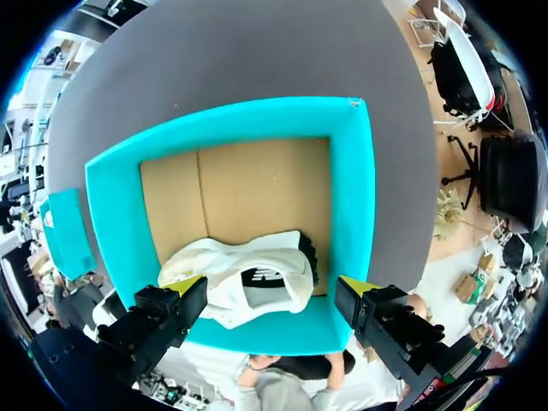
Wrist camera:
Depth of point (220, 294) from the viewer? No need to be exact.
8 in
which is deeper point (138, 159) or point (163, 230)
Point (163, 230)
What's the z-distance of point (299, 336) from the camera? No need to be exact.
8 in
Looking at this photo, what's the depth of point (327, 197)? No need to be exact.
11 in
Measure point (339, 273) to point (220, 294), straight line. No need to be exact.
6 in
